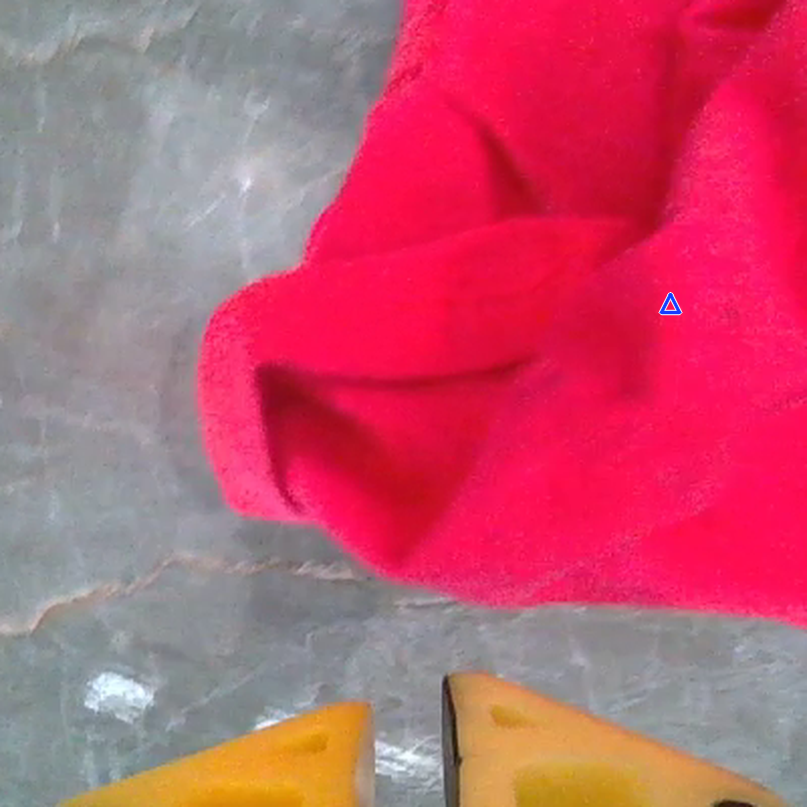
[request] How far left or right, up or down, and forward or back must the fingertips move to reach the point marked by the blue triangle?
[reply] right by 3 cm / up by 4 cm / forward by 3 cm
